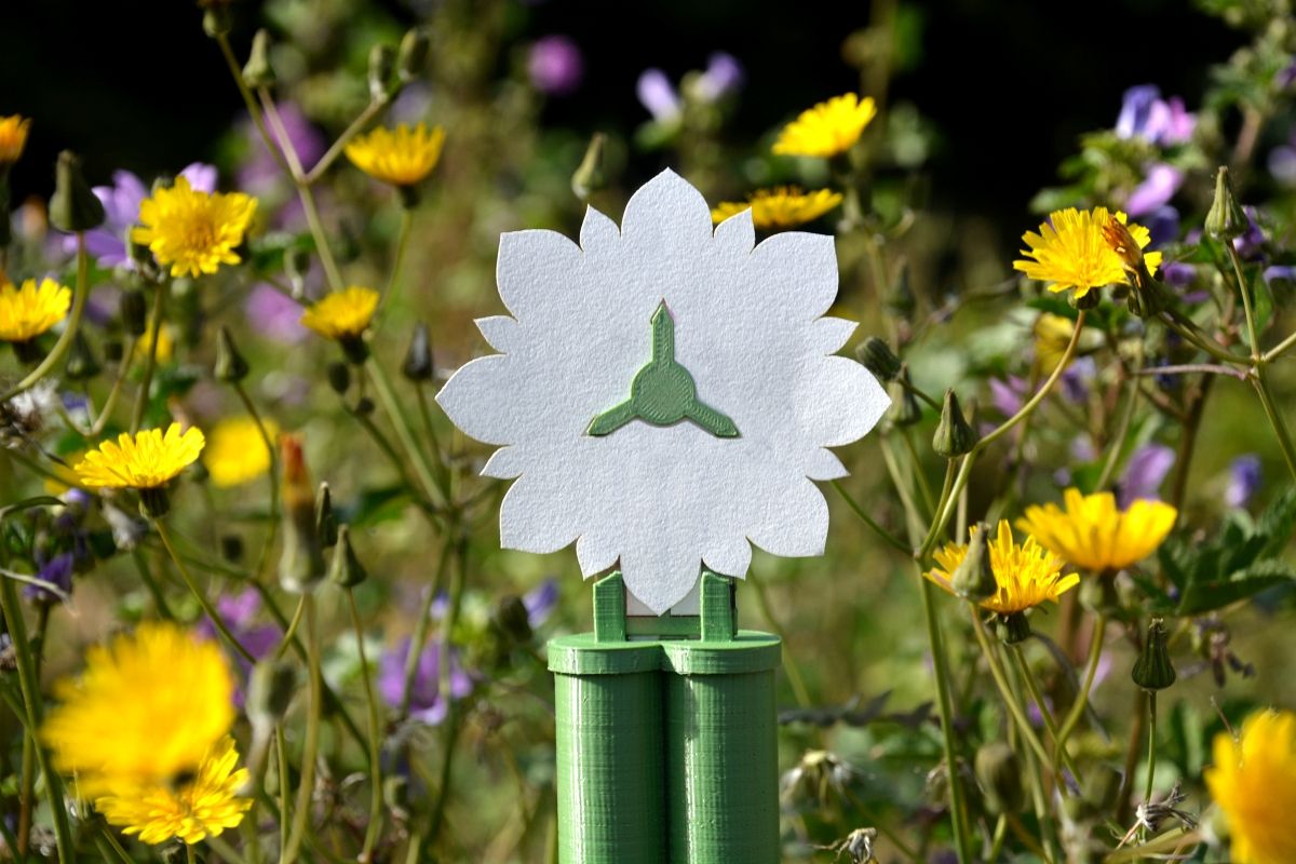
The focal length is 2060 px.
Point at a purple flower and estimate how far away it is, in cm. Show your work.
Position in the image: (129, 214)
Opposite edges: (67, 252), (200, 162)
Size in pixels = sqrt((200 - 67)^2 + (252 - 162)^2) = 161 px
Real size: about 4.3 cm
Depth = focal length * real size / size in pixels = 2060 * 4.3 / 161 = 55.0 cm
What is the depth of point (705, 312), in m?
0.435
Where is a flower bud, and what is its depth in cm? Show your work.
Position in the image: (298, 521)
Opposite edges: (292, 435), (302, 591)
Size in pixels = sqrt((302 - 292)^2 + (591 - 435)^2) = 156 px
Real size: about 2.9 cm
Depth = focal length * real size / size in pixels = 2060 * 2.9 / 156 = 38.3 cm
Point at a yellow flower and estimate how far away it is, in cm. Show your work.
Position in the image: (142, 710)
Opposite edges: (56, 765), (221, 658)
Size in pixels = sqrt((221 - 56)^2 + (765 - 658)^2) = 197 px
Real size: about 3.3 cm
Depth = focal length * real size / size in pixels = 2060 * 3.3 / 197 = 34.5 cm
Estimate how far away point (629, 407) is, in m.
0.432
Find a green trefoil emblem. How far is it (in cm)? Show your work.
Position in the image: (663, 391)
Opposite edges: (653, 312), (672, 426)
Size in pixels = sqrt((672 - 653)^2 + (426 - 312)^2) = 116 px
Real size: about 2.4 cm
Depth = focal length * real size / size in pixels = 2060 * 2.4 / 116 = 42.6 cm
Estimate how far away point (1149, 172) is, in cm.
56.7
